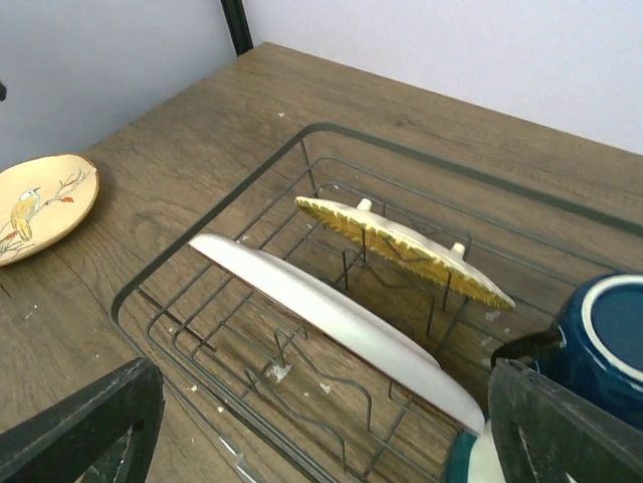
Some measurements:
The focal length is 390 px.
Swinging the camera to the right, is the dark blue cup seen at (590, 352) lost from view later or earlier than the middle of the current shot? -> later
Coming at the dark blue cup seen at (590, 352) from the side opposite the gripper: is that from the right or left in the image? -> right
Is the yellow plate seen at (418, 249)'s pixel x-coordinate less than half the image width? -> no
Would the yellow plate seen at (418, 249) get closer to the centre if the camera's view shifted right? -> yes
